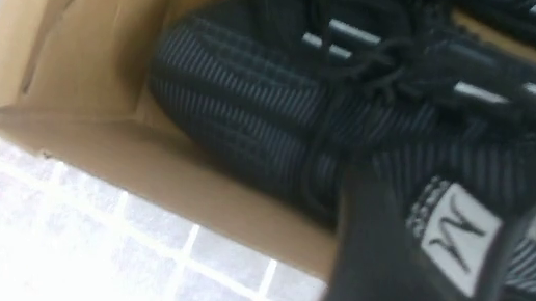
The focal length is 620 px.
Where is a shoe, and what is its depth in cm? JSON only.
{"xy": [286, 80], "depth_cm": 25.7}
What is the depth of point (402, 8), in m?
0.260
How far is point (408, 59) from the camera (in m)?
0.237
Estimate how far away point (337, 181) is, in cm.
24.0
